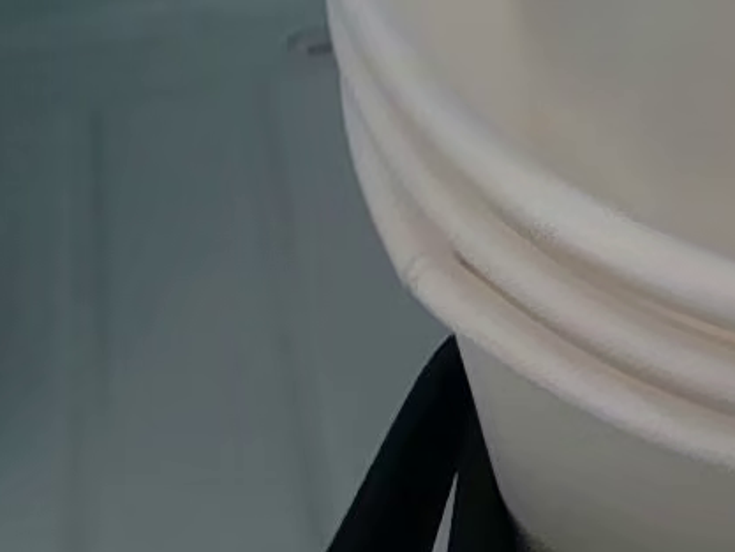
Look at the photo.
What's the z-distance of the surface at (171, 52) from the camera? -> It's 26.7 cm away.
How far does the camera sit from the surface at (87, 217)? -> Somewhere near 23.3 cm.
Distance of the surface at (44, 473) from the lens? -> Close to 19.3 cm.
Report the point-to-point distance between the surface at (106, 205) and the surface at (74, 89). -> Approximately 3.8 cm.
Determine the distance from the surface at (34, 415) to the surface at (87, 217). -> roughly 4.6 cm
